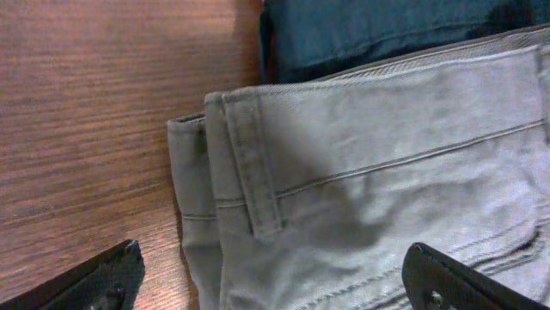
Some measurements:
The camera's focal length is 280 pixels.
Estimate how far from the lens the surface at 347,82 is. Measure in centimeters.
12 centimeters
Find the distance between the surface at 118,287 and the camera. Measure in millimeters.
81 millimeters
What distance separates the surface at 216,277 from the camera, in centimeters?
11 centimeters
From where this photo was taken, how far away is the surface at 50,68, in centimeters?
10 centimeters
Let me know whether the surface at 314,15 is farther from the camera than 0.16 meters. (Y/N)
N
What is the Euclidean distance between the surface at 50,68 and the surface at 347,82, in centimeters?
12 centimeters
